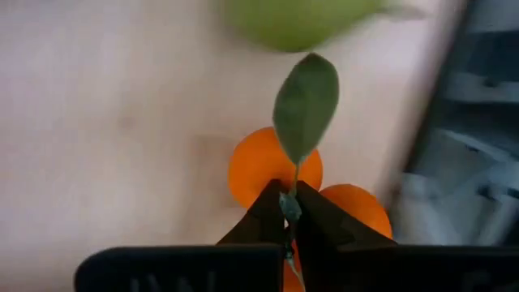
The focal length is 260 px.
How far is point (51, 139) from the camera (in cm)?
10.8
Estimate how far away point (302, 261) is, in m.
0.085
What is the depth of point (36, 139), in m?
0.106
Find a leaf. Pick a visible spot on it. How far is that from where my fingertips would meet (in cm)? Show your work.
Where the fingertips would meet: pixel (286, 194), depth: about 11.0 cm
Leaf: pixel (306, 98), depth: about 9.6 cm
Ahead = object depth - fingertip depth = 9.6 - 11.0 = -1.4 cm
Right of the fingertips: about 0.6 cm
Down from the fingertips: about -3.7 cm
Straight-line distance = sqrt(ahead^2 + right^2 + down^2) = sqrt((-1.4)^2 + 0.6^2 + (-3.7)^2) = 4.0 cm
